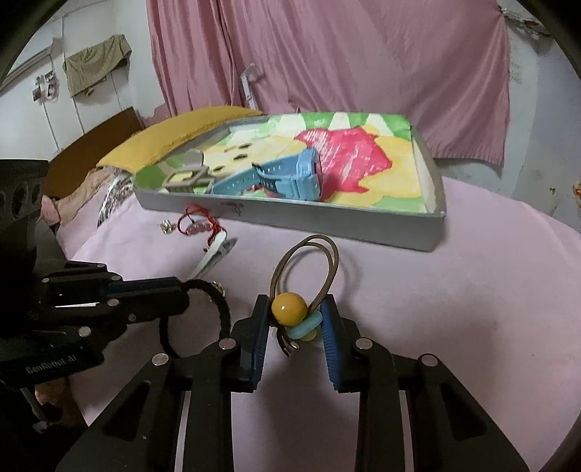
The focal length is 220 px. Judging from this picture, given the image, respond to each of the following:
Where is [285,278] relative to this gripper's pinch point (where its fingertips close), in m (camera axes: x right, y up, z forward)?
(-0.006, 0.013, 0.025)

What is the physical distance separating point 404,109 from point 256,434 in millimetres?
1301

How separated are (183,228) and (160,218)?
0.053 m

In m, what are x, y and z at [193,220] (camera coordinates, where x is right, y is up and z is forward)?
(-0.101, 0.025, 0.211)

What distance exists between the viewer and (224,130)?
0.382 m

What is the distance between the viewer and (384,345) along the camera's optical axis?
11.1 cm

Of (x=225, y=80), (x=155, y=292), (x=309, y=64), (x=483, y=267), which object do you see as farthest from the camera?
(x=225, y=80)

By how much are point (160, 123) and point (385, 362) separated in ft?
3.042

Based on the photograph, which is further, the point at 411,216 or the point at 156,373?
the point at 411,216

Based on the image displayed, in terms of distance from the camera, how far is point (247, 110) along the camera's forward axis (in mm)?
808

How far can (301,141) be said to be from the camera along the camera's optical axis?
0.318 metres

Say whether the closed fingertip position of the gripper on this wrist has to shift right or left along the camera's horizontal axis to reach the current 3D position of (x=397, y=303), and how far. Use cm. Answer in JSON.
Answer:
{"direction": "right", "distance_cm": 6.6}

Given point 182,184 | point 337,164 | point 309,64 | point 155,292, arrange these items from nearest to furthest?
point 155,292, point 182,184, point 337,164, point 309,64

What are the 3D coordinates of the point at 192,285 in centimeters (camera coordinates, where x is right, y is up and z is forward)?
(-6.1, -2.5, 12.6)

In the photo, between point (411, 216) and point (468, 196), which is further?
point (468, 196)

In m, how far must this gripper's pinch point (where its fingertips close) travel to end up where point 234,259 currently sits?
0.067

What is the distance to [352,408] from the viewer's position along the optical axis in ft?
0.294

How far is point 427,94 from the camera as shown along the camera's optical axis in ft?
2.524

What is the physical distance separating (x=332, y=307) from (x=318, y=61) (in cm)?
131.3

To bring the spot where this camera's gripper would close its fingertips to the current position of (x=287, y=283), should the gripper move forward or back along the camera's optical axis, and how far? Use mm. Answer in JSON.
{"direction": "forward", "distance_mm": 21}

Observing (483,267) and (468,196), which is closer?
(483,267)

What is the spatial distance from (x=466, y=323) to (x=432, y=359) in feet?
0.243

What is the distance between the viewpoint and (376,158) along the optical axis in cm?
25.6

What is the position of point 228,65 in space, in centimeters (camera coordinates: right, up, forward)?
(-41.2, 117.2, 106.5)

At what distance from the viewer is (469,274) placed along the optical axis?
0.423 ft

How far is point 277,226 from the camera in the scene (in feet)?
0.615

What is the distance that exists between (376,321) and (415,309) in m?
0.028
